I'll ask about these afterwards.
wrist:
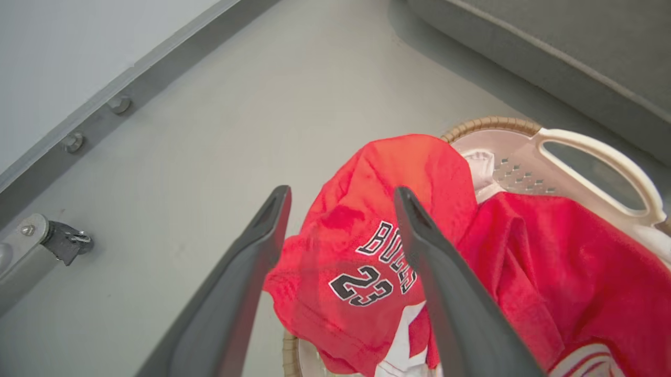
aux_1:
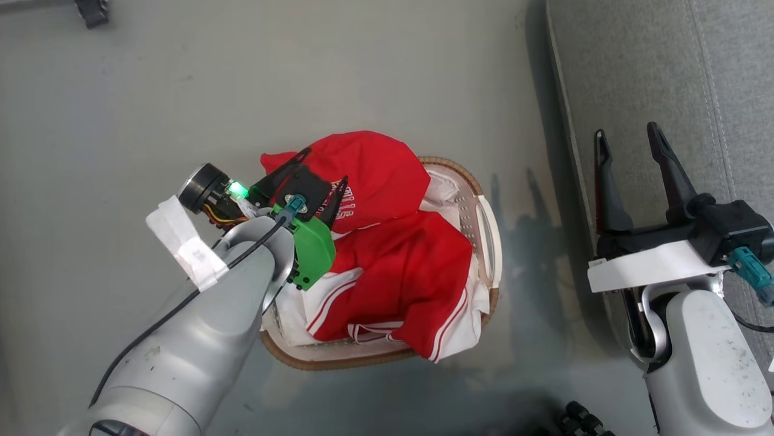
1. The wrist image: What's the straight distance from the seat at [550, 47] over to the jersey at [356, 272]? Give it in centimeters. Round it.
~33 centimetres
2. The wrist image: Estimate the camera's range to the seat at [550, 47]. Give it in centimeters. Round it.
~28 centimetres
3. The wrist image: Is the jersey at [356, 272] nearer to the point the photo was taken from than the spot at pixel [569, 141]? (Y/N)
Y
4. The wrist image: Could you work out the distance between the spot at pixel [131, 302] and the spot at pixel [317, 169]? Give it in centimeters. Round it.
~31 centimetres
